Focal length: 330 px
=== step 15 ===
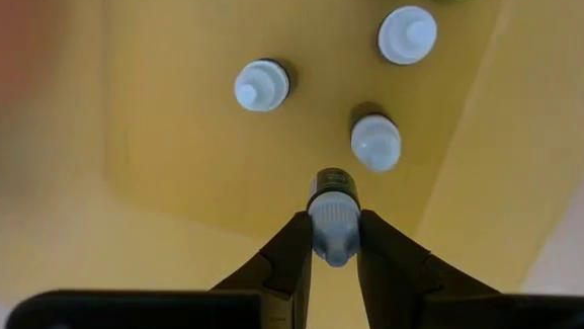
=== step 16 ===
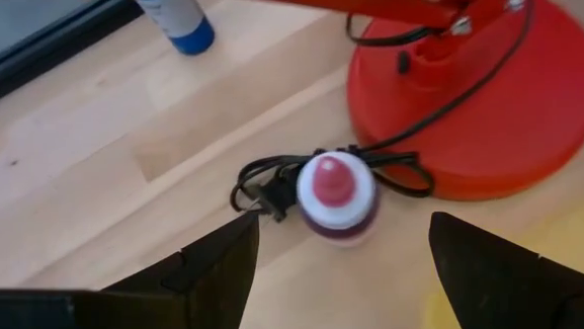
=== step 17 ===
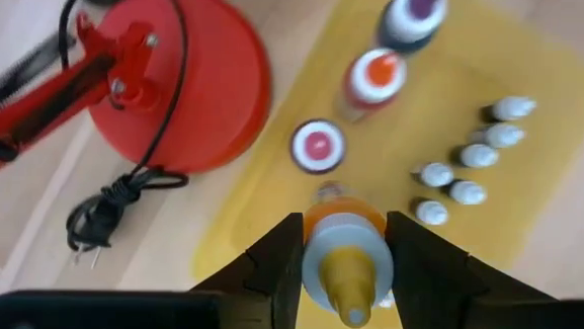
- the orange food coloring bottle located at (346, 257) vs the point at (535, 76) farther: The point at (535, 76).
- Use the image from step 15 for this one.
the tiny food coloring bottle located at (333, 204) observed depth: 97 mm.
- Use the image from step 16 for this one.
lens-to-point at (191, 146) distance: 240 mm.
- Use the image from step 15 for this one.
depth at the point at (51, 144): 175 mm.
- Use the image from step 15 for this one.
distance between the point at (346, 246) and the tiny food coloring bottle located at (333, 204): 13 mm.
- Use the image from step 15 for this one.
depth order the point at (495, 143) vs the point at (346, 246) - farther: The point at (495, 143).
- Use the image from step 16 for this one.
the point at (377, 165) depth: 179 mm.
